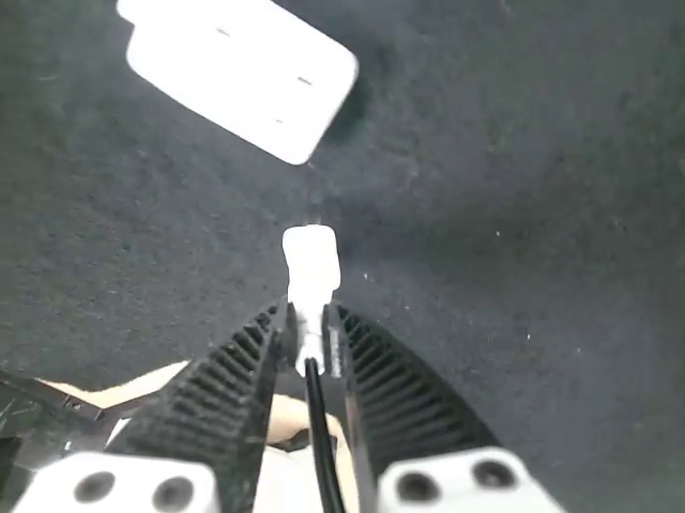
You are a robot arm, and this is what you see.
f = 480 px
**What's the depth of the point at (644,156) in this frame?
A. 9cm
B. 14cm
C. 32cm
D. 21cm**
B

**Need the farther of the point at (377,405) and the point at (613,390) from the camera.
A. the point at (377,405)
B. the point at (613,390)**
B

**What's the straight distance from the point at (613,390) over to the point at (408,113)?
A. 22cm
B. 35cm
C. 8cm
D. 13cm**
D

**Please tell me the depth of the point at (170,44) as seen from the camera.
A. 6cm
B. 12cm**
B

